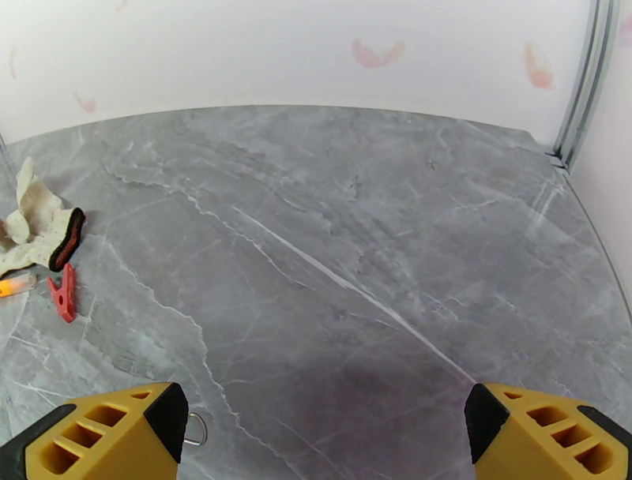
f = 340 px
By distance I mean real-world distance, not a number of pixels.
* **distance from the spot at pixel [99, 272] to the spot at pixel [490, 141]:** 44.7 cm
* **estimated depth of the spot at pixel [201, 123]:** 38.8 cm
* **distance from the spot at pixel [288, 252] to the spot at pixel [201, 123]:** 25.3 cm
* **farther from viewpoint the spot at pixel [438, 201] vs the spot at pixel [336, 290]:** the spot at pixel [438, 201]
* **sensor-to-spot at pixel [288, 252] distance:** 24.3 cm
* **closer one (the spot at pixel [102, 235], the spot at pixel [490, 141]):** the spot at pixel [102, 235]
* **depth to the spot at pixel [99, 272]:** 22.5 cm
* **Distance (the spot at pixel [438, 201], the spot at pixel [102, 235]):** 30.8 cm
